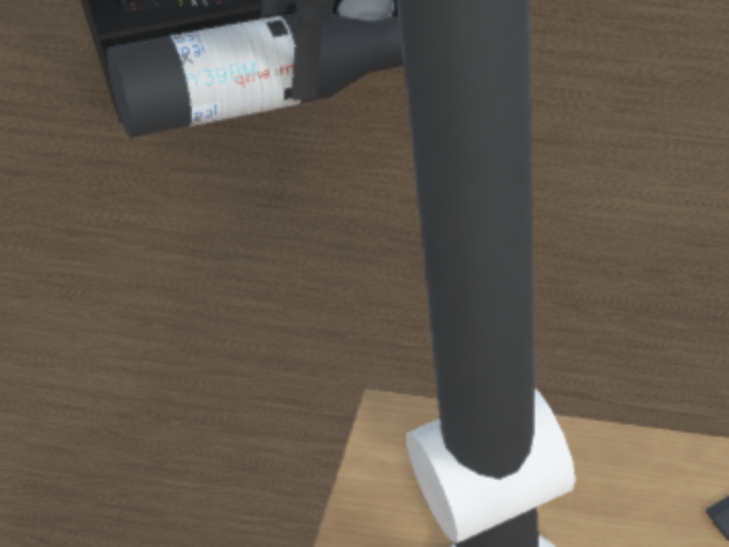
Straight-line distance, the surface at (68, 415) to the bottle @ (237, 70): 1414 mm.
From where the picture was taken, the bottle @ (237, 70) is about 1043 mm away.
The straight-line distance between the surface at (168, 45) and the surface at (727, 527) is 519 mm.
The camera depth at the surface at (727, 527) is 1117 mm.
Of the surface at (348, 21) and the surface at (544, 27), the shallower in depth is the surface at (348, 21).
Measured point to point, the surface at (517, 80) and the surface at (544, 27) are 2191 mm apart.
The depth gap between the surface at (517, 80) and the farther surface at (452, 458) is 240 mm.
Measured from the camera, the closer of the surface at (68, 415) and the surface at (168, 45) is the surface at (168, 45).
